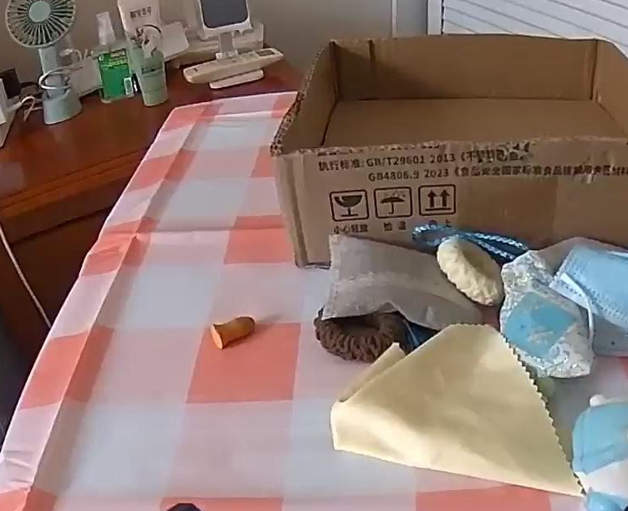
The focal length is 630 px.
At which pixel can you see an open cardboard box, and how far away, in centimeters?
(495,170), 31.8 centimeters

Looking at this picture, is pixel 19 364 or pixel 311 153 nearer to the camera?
pixel 311 153

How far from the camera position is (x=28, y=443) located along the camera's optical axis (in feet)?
0.926

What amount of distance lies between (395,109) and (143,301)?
0.278 metres

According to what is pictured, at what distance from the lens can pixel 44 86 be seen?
78.9 centimetres

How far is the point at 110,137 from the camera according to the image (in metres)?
0.727

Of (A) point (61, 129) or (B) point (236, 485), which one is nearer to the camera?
(B) point (236, 485)

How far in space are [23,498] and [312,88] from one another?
0.322 metres

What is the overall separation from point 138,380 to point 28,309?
47.8cm

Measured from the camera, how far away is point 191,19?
0.933 meters

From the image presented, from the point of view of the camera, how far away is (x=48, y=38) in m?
0.764

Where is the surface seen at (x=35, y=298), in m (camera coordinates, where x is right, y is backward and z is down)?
(-0.343, -0.713, 0.040)

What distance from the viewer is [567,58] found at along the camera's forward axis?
0.505 metres

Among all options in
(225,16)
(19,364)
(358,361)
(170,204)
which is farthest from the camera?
(225,16)

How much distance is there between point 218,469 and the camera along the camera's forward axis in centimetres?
26.0

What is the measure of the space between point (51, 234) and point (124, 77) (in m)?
0.255

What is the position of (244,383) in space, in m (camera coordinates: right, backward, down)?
(-0.035, -0.302, 0.062)

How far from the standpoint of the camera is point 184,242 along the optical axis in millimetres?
406
